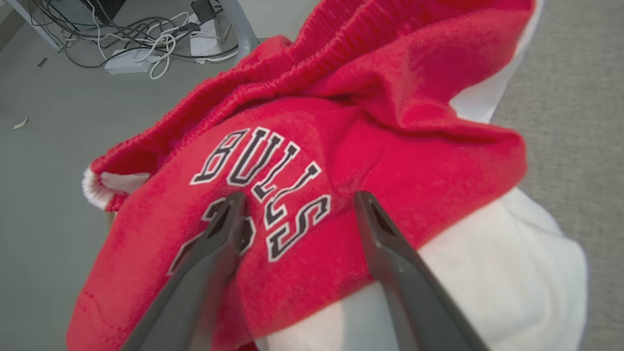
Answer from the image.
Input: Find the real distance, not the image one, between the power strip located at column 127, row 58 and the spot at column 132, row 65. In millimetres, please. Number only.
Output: 60
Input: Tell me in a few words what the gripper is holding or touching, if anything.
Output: Possibly touching the red and white garment
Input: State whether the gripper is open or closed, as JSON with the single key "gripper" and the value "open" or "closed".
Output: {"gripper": "open"}
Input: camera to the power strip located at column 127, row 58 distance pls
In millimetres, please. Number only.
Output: 929
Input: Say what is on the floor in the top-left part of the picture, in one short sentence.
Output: It is a tangle of black and white cables with white power strips or adapters.
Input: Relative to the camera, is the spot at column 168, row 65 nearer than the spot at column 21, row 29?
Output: Yes.
